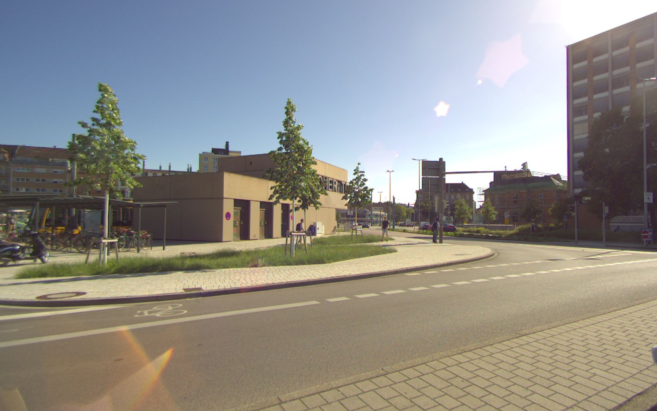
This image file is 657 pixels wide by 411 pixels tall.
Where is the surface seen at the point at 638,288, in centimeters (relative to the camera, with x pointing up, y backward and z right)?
(-164, -708, 642)

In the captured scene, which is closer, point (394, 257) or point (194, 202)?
point (394, 257)

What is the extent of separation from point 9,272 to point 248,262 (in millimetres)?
7124

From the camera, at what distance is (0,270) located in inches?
432

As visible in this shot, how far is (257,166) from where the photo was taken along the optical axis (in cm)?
3322

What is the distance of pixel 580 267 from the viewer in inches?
414

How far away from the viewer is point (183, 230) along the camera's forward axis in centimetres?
2462

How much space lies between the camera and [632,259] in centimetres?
1276

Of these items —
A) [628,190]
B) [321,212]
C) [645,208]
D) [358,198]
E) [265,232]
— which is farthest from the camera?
[645,208]

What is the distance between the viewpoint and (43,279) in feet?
28.6

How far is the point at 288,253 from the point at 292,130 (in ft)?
15.5

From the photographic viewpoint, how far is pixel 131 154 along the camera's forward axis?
11611mm

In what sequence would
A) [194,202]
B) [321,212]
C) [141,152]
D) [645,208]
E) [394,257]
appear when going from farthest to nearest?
[645,208]
[321,212]
[194,202]
[394,257]
[141,152]

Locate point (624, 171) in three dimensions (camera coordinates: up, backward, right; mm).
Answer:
(3851, -40932, 35303)

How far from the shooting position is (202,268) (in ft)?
34.9

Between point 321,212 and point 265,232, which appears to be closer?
point 265,232

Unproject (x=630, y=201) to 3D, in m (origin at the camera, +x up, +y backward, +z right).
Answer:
(0.50, -43.71, 38.51)

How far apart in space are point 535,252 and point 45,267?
1841 cm

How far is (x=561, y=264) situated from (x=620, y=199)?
45.6m

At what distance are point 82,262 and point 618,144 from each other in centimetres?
5348

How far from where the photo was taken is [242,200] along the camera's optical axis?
84.4 feet

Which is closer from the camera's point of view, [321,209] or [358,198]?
[358,198]

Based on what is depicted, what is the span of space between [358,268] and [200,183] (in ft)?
57.6
